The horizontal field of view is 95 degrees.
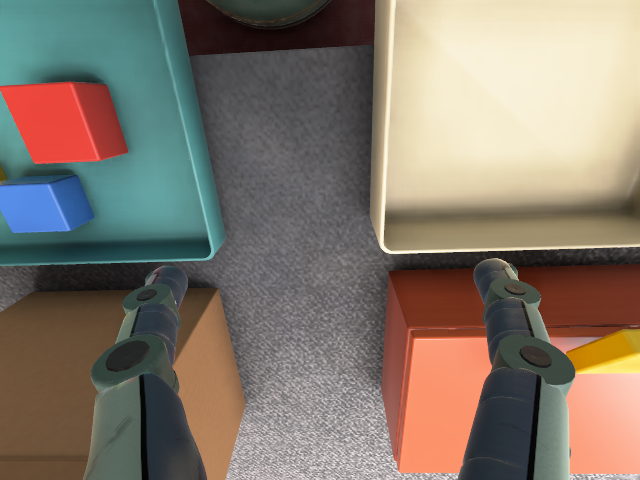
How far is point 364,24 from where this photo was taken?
2.594ft

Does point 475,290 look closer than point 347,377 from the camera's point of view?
Yes

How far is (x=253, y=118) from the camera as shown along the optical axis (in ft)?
0.753

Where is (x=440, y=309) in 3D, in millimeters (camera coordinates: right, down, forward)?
(94, 54, 230)

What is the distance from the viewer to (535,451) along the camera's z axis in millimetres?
39

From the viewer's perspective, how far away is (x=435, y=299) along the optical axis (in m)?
0.241

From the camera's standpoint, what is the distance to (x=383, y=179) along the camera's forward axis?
0.614 feet

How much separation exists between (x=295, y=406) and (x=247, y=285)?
7.48 inches

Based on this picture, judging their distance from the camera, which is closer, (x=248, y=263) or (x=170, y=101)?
(x=170, y=101)

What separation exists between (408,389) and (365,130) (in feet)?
0.673

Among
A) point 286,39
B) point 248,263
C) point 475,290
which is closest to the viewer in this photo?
point 475,290

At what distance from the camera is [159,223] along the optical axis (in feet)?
0.878

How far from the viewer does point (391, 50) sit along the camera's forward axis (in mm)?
157

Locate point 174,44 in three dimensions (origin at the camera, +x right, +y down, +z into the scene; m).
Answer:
(-0.093, -0.125, 0.189)

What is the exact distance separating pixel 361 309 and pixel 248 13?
721 mm

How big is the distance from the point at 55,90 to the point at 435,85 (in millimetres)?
255

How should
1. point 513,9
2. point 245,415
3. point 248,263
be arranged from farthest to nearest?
point 245,415
point 248,263
point 513,9

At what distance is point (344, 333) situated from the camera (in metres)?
0.322

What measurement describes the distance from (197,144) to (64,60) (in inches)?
4.40

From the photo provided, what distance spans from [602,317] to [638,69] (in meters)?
0.176

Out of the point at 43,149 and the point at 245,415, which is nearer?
the point at 43,149

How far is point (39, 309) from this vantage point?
28.0cm

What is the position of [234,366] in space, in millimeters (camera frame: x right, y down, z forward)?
(-98, 145, 338)
